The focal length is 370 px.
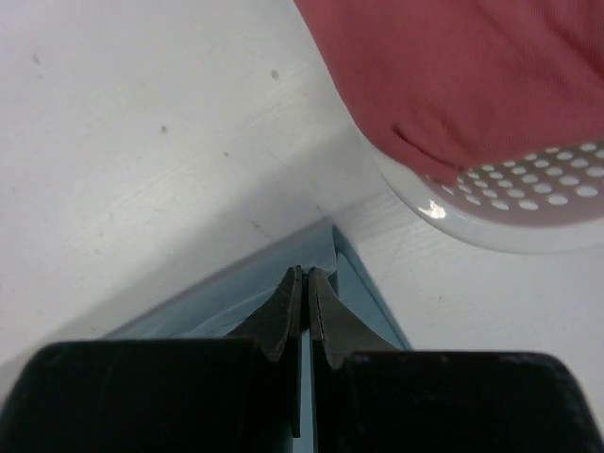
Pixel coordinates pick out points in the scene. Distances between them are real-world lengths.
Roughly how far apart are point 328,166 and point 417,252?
3.12 inches

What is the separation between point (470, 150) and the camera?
0.478ft

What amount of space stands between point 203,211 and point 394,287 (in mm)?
136

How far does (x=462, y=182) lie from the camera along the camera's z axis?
168 mm

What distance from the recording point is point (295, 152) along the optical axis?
0.737 feet

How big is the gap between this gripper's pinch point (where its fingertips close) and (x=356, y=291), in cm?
10.6

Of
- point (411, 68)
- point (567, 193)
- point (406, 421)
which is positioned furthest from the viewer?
point (567, 193)

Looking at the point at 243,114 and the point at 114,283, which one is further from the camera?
the point at 114,283

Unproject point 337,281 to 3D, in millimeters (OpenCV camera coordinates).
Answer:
(18, 32, 245)

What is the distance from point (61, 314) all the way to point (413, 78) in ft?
0.948

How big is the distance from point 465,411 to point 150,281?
26.3 centimetres

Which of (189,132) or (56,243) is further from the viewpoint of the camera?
(56,243)

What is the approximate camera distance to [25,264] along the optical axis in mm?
263

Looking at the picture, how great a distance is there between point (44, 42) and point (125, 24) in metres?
0.052

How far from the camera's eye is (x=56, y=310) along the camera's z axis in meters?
0.274

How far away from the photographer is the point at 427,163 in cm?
14.3

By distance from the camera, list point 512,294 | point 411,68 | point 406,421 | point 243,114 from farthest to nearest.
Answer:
point 512,294 → point 243,114 → point 411,68 → point 406,421

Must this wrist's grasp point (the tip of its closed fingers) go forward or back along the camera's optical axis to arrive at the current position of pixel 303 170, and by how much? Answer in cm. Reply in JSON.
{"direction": "forward", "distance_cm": 7.8}

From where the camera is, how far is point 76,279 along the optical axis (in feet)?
0.866

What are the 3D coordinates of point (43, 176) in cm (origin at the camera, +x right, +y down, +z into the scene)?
(-17.5, -3.6, 24.1)

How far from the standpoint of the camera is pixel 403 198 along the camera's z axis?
145 millimetres

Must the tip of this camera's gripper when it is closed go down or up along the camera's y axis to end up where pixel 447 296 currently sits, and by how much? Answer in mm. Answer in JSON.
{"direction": "down", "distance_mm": 25}

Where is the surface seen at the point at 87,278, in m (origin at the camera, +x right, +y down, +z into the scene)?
(-0.159, 0.033, 0.263)

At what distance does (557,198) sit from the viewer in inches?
5.99

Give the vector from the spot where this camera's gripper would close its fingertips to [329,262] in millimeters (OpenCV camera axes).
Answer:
(14, 2, 89)

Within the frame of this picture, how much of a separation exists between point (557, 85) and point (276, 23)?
14.2 cm

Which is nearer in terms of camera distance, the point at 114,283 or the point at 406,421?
the point at 406,421
